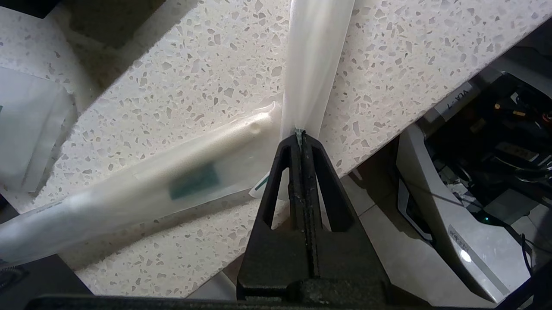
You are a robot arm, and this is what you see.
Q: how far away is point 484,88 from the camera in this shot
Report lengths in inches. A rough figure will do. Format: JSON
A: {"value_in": 27}
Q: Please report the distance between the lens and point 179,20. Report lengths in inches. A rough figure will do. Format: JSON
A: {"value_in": 6}
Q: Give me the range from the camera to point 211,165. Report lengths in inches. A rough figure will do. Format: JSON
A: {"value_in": 6}
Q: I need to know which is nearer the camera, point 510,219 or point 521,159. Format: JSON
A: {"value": "point 521,159"}
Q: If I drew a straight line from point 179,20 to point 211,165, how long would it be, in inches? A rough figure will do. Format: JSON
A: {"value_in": 3}
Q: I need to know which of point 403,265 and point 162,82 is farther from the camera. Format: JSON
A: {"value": "point 403,265"}
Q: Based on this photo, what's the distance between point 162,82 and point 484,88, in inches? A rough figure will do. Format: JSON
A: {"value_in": 31}
